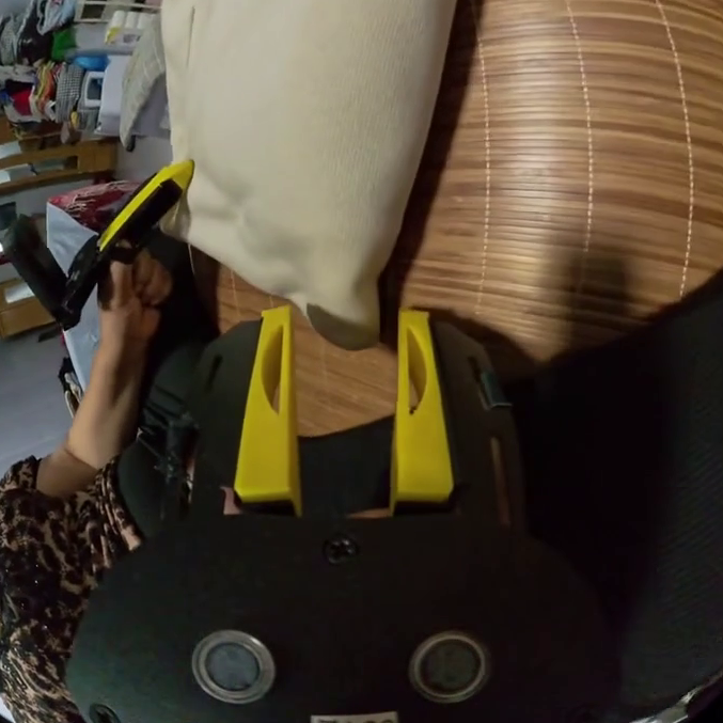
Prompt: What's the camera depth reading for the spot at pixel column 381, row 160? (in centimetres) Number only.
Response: 11

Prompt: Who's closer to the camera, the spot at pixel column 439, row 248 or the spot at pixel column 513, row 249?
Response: spot at pixel column 513, row 249

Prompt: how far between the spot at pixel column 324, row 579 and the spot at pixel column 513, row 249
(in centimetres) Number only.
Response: 16

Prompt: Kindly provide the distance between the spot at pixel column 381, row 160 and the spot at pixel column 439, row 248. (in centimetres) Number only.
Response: 7

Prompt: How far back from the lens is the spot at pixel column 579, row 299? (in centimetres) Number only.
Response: 13

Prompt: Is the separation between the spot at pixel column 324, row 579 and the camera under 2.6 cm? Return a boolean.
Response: False

